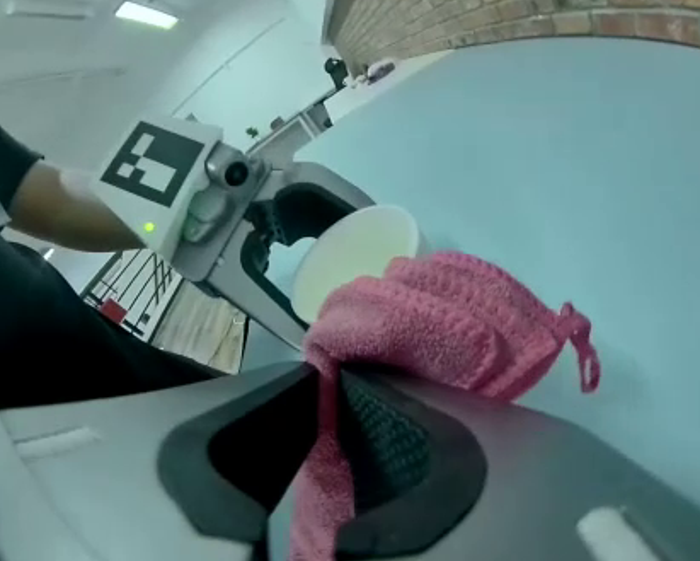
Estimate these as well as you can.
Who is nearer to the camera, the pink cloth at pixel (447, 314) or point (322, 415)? The pink cloth at pixel (447, 314)
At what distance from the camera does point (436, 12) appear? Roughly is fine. Around 658 millimetres
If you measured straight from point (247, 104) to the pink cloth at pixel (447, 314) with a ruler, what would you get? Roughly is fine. Around 5057 millimetres
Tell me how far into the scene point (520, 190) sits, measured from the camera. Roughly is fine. Around 218 millimetres
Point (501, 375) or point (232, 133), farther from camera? Point (232, 133)
